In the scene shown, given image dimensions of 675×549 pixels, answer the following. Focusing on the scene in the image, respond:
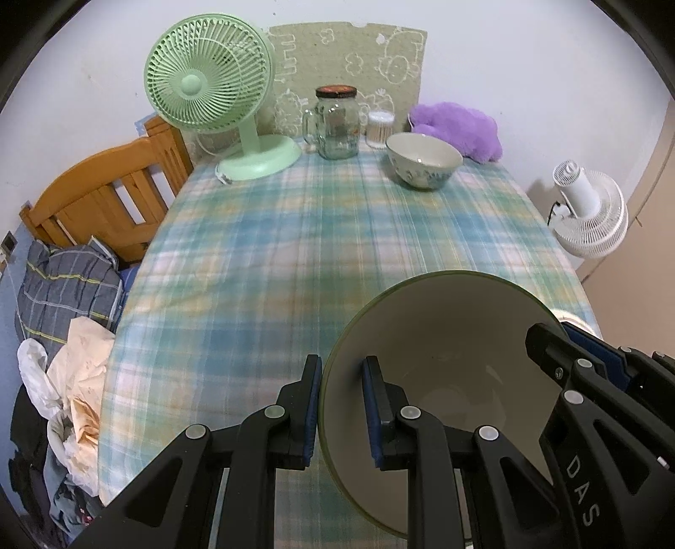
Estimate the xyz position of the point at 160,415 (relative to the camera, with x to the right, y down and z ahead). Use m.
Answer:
(-0.187, 0.127, 0.200)

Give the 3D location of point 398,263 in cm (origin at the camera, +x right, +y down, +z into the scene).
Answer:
(7.0, -3.6, 30.4)

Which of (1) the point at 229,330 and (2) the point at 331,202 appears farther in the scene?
(2) the point at 331,202

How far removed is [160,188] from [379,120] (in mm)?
596

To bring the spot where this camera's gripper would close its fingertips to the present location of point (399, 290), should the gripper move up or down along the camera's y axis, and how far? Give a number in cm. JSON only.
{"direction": "up", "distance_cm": 3.6}

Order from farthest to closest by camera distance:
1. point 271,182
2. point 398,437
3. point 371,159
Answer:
1. point 371,159
2. point 271,182
3. point 398,437

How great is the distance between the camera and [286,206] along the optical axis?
0.365 meters

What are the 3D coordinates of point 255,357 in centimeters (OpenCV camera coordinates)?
(-8.3, 6.2, 24.2)

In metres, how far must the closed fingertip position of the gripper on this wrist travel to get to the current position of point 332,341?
0.122

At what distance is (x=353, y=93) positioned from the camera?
1.106 feet

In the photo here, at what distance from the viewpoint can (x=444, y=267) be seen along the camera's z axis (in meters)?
0.303

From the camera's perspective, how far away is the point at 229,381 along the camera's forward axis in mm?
227

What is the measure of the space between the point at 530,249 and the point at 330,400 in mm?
397

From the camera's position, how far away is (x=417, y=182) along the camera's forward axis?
0.356 m

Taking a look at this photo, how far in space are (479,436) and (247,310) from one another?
0.254 m

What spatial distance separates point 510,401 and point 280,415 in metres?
0.125

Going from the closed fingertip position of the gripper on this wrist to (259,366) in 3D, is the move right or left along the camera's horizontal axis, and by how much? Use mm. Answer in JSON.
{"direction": "left", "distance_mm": 78}

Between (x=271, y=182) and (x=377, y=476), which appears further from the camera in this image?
(x=271, y=182)

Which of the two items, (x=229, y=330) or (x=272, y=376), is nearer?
(x=272, y=376)

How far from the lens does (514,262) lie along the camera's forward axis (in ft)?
1.015

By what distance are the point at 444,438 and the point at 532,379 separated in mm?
84

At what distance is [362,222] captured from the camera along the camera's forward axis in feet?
1.125

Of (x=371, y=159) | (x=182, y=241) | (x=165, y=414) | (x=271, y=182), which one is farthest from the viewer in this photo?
(x=371, y=159)

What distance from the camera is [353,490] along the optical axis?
0.078 metres

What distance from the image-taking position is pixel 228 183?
1.340 feet

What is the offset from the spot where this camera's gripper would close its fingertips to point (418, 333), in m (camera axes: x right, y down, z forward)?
(0.042, -0.013, 0.003)

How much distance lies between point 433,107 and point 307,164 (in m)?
0.305
